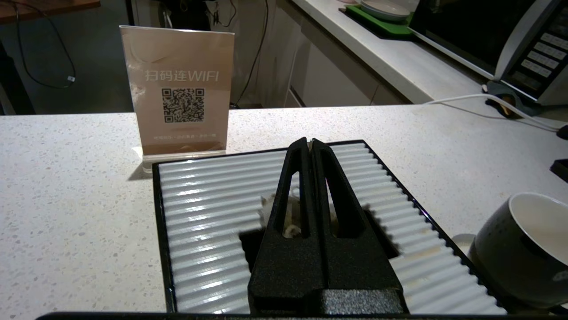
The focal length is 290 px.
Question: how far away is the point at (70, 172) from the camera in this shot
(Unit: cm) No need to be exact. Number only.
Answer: 32

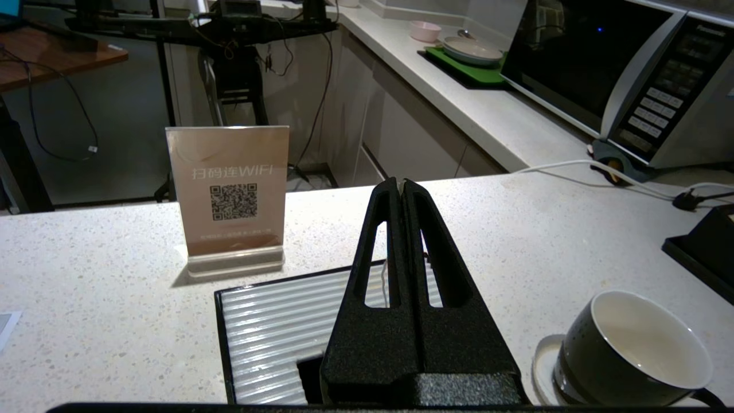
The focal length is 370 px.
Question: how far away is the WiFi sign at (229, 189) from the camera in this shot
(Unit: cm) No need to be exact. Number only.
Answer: 36

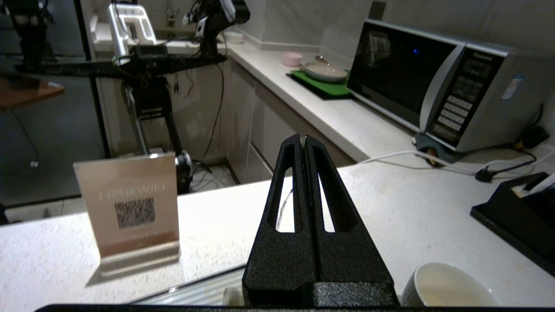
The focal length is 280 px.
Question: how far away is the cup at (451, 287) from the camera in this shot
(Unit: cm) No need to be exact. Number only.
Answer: 32

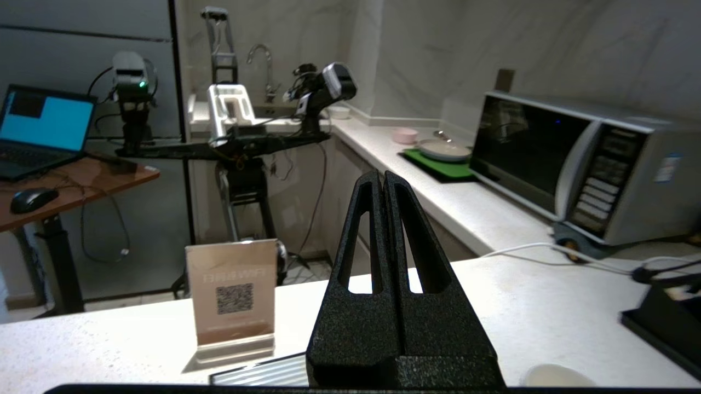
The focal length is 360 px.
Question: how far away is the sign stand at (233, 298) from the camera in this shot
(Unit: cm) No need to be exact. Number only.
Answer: 45

